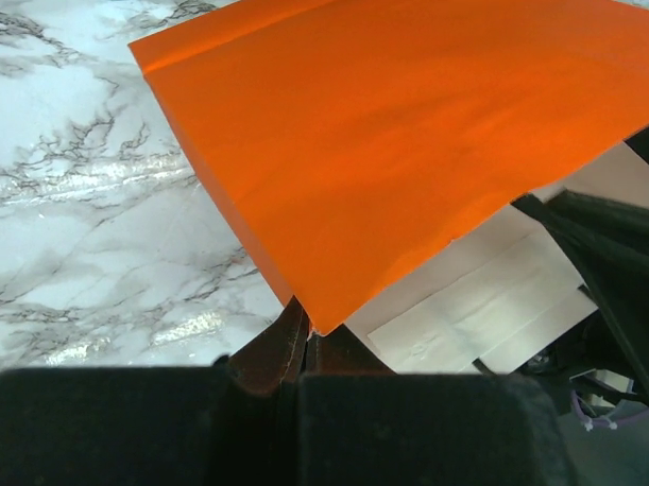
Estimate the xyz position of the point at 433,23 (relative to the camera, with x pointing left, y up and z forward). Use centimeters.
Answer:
(-5.5, 11.1, 20.8)

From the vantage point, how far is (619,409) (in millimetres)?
499

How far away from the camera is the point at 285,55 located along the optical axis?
8.11 inches

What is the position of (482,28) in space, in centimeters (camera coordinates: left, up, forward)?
(-7.7, 10.5, 19.9)

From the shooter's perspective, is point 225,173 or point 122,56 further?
point 122,56

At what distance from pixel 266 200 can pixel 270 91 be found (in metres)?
0.07

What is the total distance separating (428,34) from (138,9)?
0.26 metres

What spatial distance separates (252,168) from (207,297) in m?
0.23

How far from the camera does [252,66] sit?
0.669 feet

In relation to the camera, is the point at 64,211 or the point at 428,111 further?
the point at 64,211

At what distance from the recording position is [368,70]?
190mm

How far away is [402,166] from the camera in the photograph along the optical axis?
151mm

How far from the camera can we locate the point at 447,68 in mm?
183

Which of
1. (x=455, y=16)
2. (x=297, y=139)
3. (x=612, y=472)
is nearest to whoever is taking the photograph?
(x=297, y=139)

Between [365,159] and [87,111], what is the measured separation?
0.916ft

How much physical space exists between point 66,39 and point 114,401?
1.261 ft

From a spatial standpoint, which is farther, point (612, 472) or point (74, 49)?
point (612, 472)

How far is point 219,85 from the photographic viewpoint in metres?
0.20

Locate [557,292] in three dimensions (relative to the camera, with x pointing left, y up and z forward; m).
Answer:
(-0.127, -0.027, 0.224)

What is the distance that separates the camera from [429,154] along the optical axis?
15.3 centimetres

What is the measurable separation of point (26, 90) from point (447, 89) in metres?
0.32

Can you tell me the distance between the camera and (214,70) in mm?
207

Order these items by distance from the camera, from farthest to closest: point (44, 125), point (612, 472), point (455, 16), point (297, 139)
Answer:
1. point (612, 472)
2. point (44, 125)
3. point (455, 16)
4. point (297, 139)
